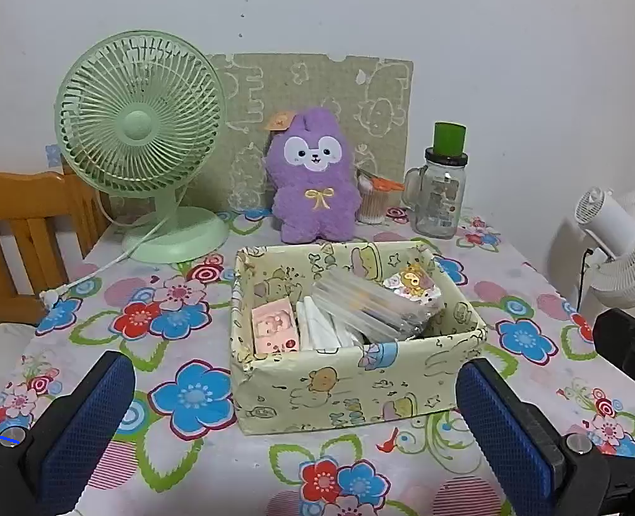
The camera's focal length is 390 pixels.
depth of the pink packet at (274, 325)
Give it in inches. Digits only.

13.6

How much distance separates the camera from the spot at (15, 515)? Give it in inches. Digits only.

1.6

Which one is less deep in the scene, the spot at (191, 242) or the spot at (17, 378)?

spot at (17, 378)

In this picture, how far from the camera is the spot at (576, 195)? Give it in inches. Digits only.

31.7

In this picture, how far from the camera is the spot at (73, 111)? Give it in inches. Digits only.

14.6

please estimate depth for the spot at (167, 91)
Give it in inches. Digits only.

15.4

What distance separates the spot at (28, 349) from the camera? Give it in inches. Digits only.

13.7

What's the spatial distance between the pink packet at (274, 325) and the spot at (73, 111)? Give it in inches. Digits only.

13.6

